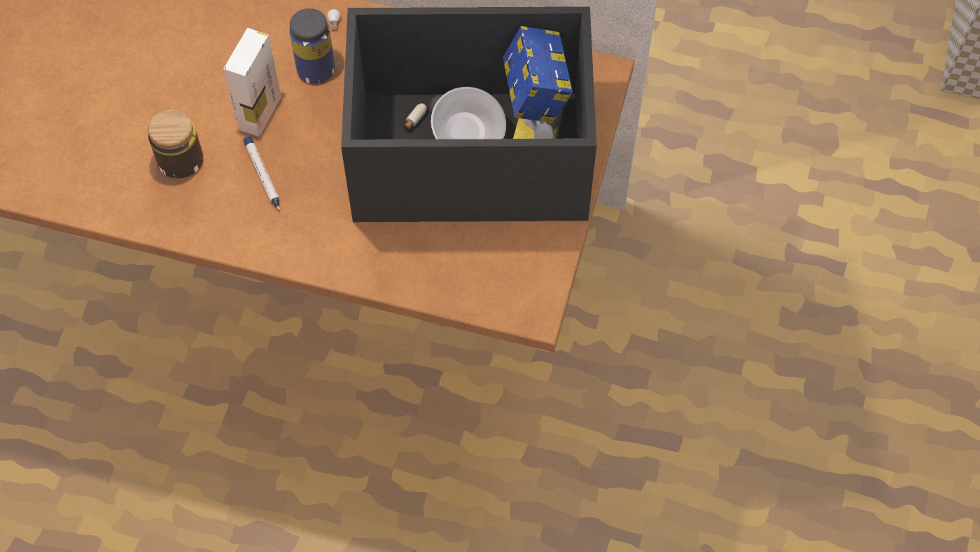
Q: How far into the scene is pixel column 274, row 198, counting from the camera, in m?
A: 2.48 metres
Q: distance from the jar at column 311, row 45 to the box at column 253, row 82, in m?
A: 0.13 metres
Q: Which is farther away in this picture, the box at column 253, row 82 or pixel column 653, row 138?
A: pixel column 653, row 138
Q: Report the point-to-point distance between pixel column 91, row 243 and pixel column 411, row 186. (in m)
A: 1.12 metres
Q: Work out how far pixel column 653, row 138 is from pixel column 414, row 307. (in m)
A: 1.13 metres
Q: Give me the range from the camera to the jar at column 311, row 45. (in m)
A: 2.50 metres
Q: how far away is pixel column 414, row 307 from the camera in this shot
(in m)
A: 2.40 metres
